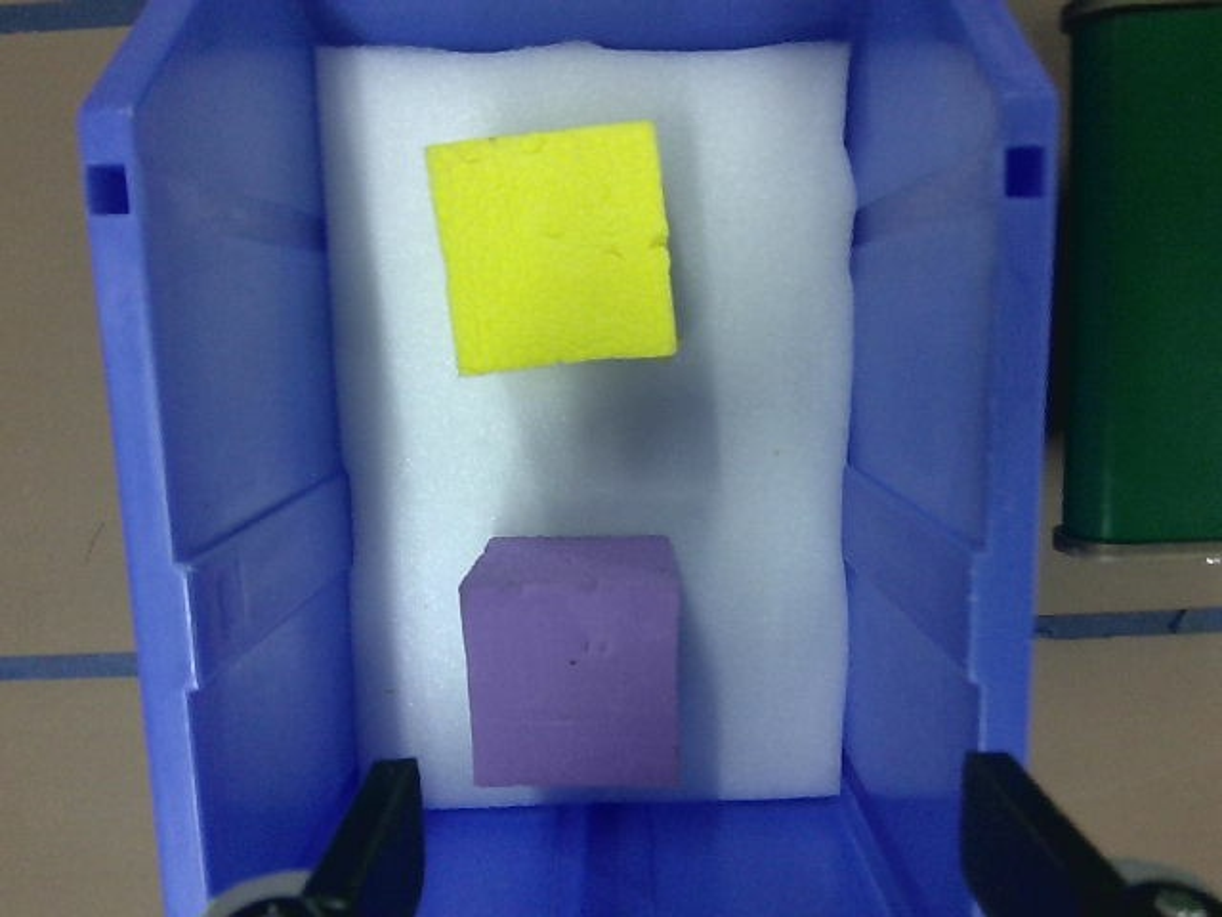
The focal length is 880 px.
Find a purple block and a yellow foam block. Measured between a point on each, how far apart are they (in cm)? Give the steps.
Purple block: pixel (569, 619), depth: about 23.6 cm
Yellow foam block: pixel (554, 230), depth: about 22.4 cm
Gap across the image: about 10.1 cm
Depth gap = 23.6 - 22.4 = 1.2 cm
Straight-line distance = sqrt(gap across the image^2 + depth gap^2) = sqrt(10.1^2 + 1.2^2) = 10.2 cm
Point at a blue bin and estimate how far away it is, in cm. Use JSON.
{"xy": [197, 123], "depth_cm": 19.8}
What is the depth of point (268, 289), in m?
0.234
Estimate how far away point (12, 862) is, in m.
0.348
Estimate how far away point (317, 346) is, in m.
0.268
